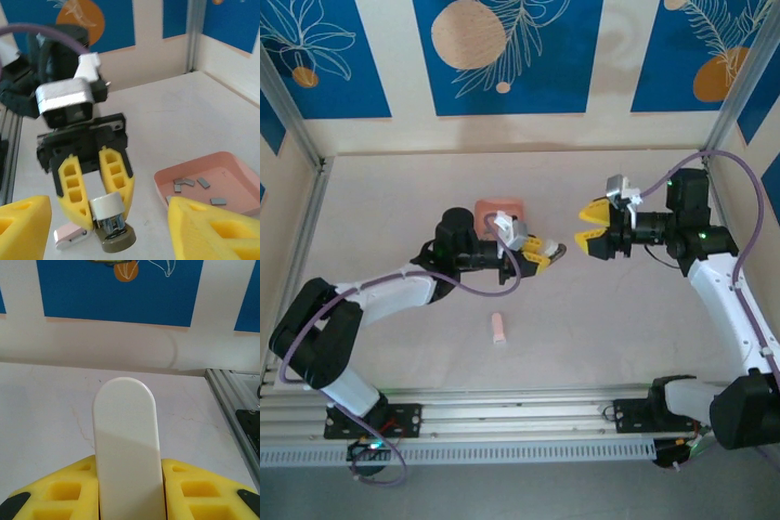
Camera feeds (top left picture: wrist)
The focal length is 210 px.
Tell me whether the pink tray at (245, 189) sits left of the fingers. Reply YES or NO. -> NO.
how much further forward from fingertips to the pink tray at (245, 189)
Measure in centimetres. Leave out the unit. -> 25.7
